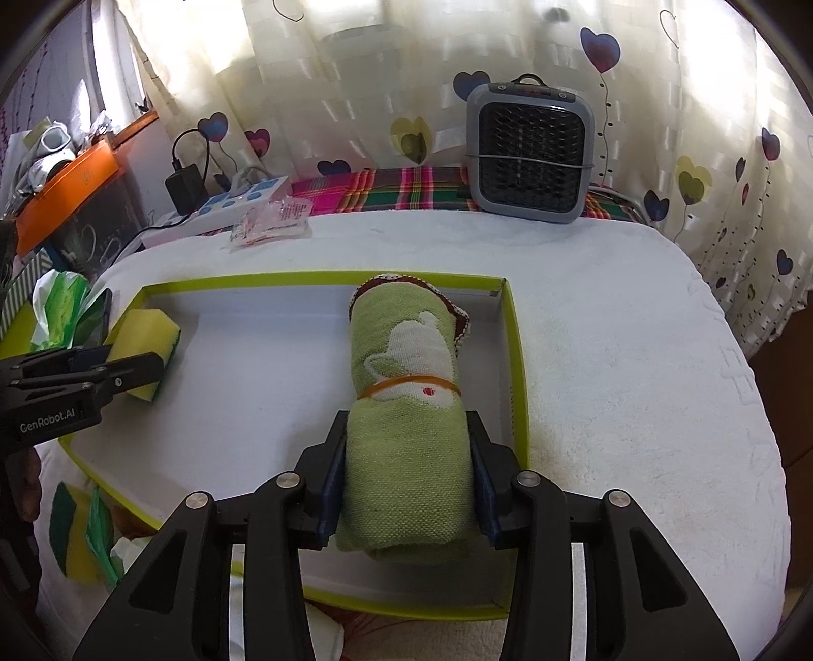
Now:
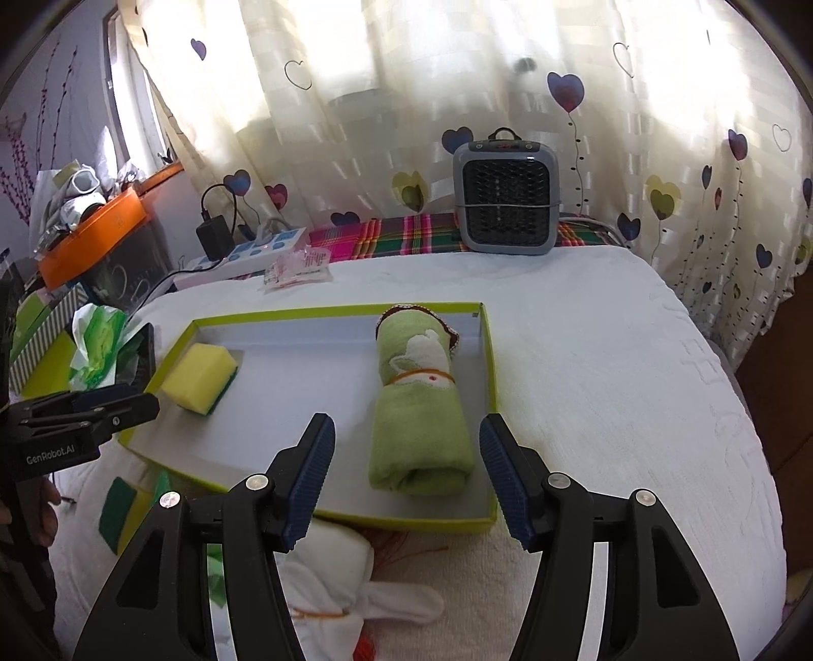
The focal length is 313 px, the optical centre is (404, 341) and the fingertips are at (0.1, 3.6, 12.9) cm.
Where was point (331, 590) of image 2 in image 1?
out of view
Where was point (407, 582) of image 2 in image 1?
[387, 655]
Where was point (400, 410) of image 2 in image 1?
[378, 445]
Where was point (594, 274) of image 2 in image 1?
[625, 254]
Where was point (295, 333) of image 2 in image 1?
[255, 305]
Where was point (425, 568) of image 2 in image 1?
[409, 638]
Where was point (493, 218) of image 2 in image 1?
[512, 173]
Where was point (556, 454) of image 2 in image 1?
[583, 484]
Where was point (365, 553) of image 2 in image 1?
[333, 635]
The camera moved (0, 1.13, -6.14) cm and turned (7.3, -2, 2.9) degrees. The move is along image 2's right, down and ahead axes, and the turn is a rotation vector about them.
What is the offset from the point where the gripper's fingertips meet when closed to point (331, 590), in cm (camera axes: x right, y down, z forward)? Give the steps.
Same point in image 1: out of view, so can't triangulate
Estimated depth ≈ 9.0 cm
Right of the camera ≈ -2.8 cm
Down from the camera ≈ 9.7 cm
Offset = (right, down, depth) - fingertips = (-2.8, 9.7, 9.0) - (0.1, 3.6, 12.9) = (-2.9, 6.1, -3.9) cm
Would the fingertips close on that exact spot? no
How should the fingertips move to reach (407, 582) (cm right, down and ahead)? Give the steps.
Same point in image 1: (387, 655)
Lens distortion: too large to triangulate
Estimated depth ≈ 12.3 cm
Right of the camera ≈ 0.2 cm
Down from the camera ≈ 12.2 cm
Offset = (right, down, depth) - fingertips = (0.2, 12.2, 12.3) - (0.1, 3.6, 12.9) = (0.1, 8.6, -0.6) cm
Would the fingertips close on that exact spot? no
